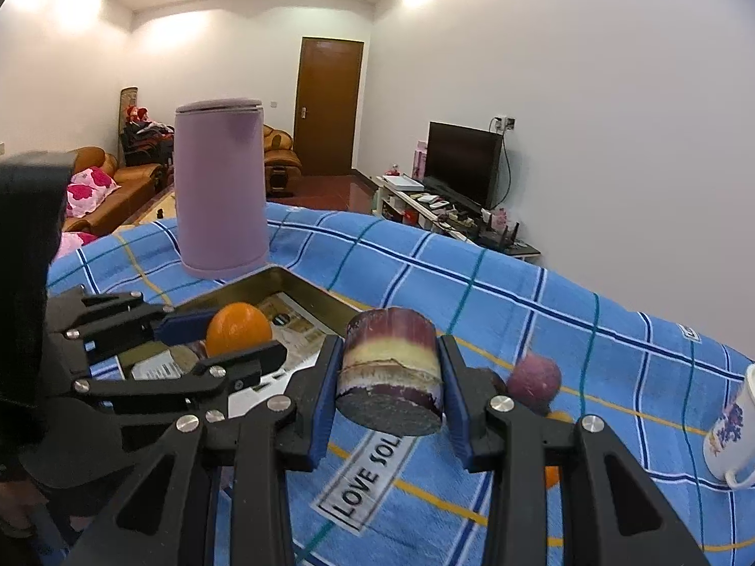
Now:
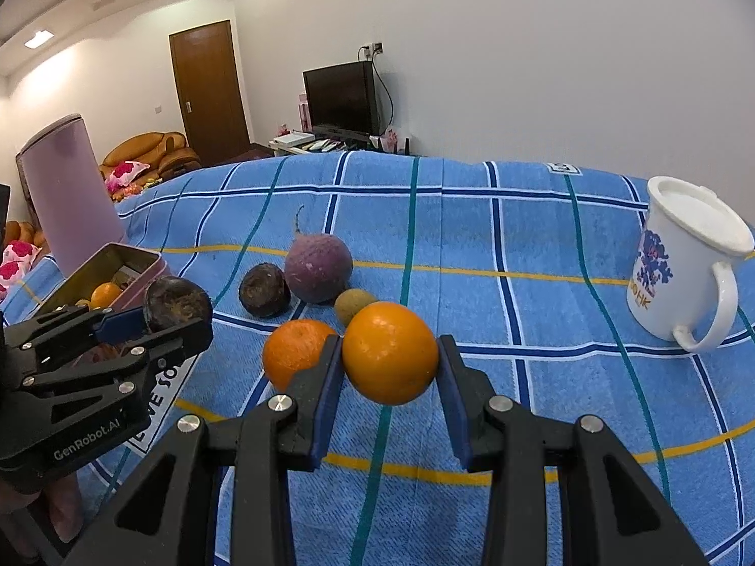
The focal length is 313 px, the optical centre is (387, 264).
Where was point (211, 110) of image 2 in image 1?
[323, 123]
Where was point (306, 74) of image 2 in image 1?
[433, 125]
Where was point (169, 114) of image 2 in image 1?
[283, 112]
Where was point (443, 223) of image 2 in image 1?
[609, 363]
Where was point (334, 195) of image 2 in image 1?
[532, 311]
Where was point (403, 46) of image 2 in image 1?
[533, 129]
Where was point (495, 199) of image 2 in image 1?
[647, 352]
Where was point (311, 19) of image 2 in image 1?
[448, 71]
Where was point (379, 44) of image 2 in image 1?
[512, 120]
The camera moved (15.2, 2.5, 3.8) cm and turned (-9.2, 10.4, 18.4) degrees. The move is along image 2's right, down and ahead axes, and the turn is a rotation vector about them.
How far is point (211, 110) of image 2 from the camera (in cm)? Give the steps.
Same point in image 1: (323, 123)
Lens distortion: too large to triangulate
Estimated depth ≈ 336.8 cm
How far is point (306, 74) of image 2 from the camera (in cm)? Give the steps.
Same point in image 1: (433, 125)
Lens distortion: too large to triangulate
Estimated depth ≈ 185.4 cm
